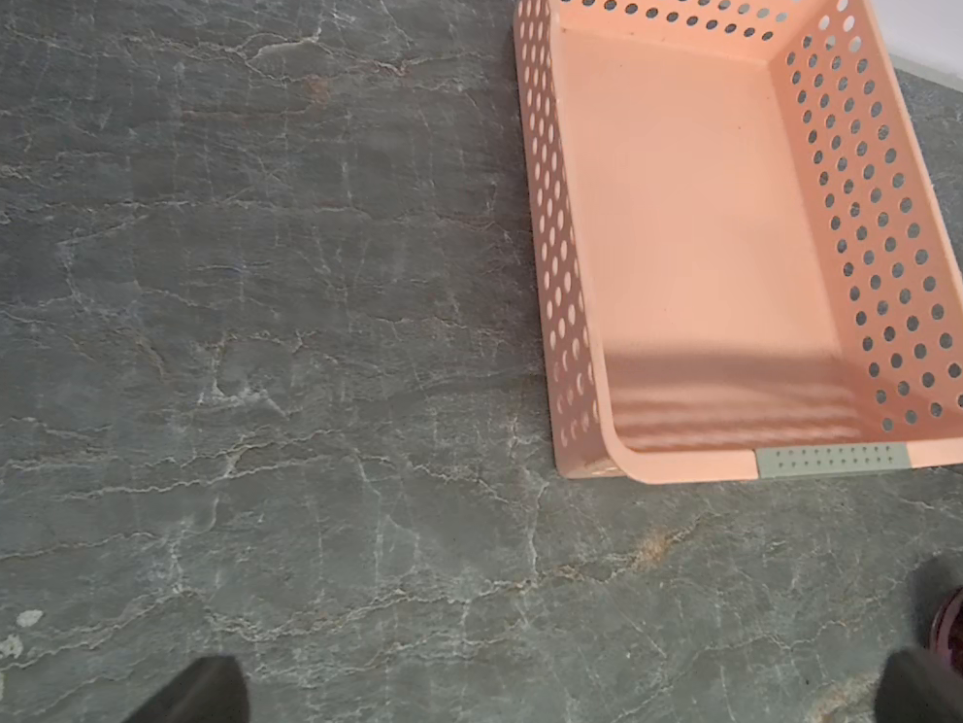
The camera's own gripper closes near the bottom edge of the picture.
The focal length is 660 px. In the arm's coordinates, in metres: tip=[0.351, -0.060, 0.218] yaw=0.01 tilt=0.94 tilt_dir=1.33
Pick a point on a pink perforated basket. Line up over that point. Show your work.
Pink perforated basket: pixel (760, 333)
Spot straight below the gripper: (381, 665)
Offset right in the picture: about 0.201 m
Offset up in the picture: about 0.161 m
Picture right, in the arm's axes = (cos(yaw), sin(yaw)) = (cos(0.01), sin(0.01)) = (1.000, 0.010)
Picture up, in the arm's axes = (-sin(yaw), cos(yaw)) = (-0.010, 1.000)
Move = offset right * picture right + offset up * picture up = 0.201 * (1.000, 0.010) + 0.161 * (-0.010, 1.000) = (0.199, 0.163) m
Goal = tip + move = (0.351, -0.060) + (0.199, 0.163) = (0.550, 0.103) m
Distance to move = sqrt(0.199^2 + 0.163^2) = 0.257 m
Lined up before moving (within 0.02 m)? 0.257 >= 0.02, so no
